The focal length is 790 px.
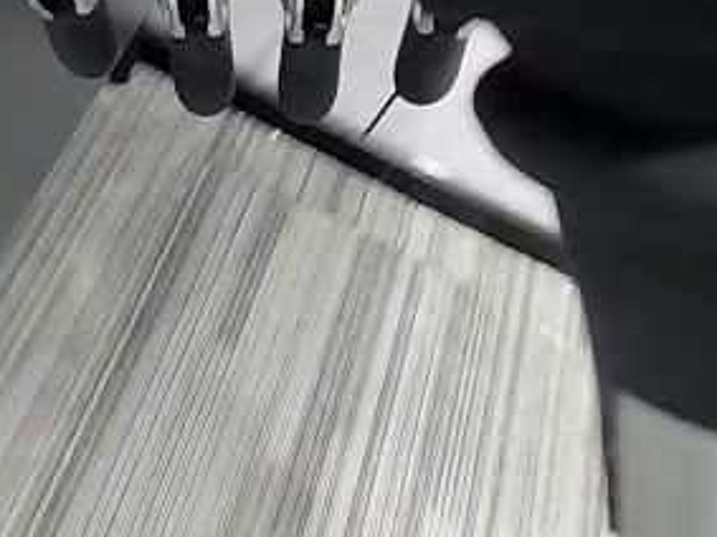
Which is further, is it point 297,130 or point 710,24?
point 297,130

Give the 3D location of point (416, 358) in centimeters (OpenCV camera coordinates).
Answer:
(5.4, 8.6, 78.0)

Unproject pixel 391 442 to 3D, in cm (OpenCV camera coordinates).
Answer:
(2.8, 15.6, 73.4)

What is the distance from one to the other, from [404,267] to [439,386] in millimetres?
122

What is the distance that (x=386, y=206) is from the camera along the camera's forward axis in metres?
0.831

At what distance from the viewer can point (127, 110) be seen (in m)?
0.730

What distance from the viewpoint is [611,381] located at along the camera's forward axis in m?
0.073

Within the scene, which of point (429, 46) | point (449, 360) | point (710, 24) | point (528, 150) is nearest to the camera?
point (710, 24)

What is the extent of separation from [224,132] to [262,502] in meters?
0.349

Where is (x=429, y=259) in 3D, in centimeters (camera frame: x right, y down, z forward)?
(7.1, -0.9, 83.0)

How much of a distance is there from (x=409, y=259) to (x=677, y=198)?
765 mm

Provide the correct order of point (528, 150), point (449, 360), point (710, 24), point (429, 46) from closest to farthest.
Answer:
1. point (710, 24)
2. point (528, 150)
3. point (429, 46)
4. point (449, 360)

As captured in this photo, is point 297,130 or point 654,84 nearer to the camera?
point 654,84

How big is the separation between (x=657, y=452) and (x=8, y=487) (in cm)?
59.3

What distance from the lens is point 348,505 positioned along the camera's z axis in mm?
693

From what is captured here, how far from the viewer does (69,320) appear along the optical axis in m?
0.636

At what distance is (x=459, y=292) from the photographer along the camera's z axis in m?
0.833

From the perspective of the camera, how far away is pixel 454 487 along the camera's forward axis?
0.748 m

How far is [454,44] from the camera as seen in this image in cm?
16.5

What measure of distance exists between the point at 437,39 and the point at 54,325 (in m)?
0.545

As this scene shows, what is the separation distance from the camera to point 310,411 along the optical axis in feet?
2.317

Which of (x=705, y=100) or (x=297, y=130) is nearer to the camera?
(x=705, y=100)

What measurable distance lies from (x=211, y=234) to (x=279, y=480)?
0.225 metres
